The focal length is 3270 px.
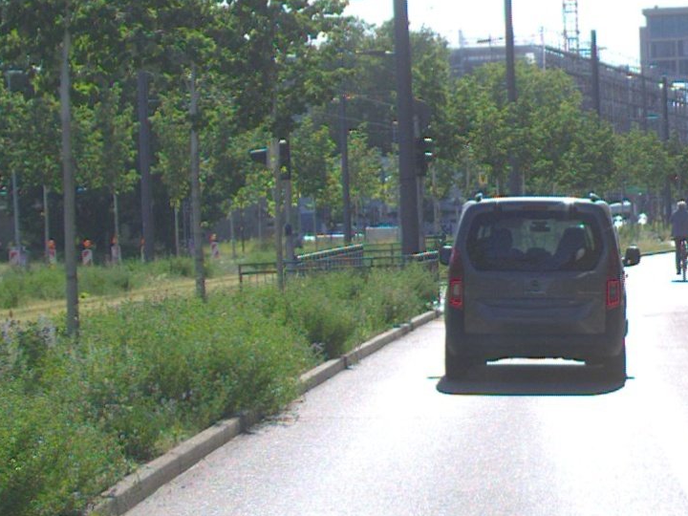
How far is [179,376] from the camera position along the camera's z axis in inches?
928

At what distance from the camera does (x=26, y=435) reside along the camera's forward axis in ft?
47.4

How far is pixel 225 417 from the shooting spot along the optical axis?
23337 millimetres

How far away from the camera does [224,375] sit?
78.7ft

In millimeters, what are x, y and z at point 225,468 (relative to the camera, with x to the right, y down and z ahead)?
(-730, 1283, 20164)

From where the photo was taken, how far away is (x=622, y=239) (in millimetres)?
31194

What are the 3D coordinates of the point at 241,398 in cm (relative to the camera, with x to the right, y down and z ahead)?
(-74, 101, 2365)

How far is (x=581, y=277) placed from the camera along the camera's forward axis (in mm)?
31186

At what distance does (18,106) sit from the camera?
79.1 meters

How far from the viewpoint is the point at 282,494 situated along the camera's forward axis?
18581 mm

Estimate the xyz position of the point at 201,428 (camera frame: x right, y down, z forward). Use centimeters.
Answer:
(-100, 119, 2297)

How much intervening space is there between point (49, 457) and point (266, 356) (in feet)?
33.9

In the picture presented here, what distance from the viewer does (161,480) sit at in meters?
18.0
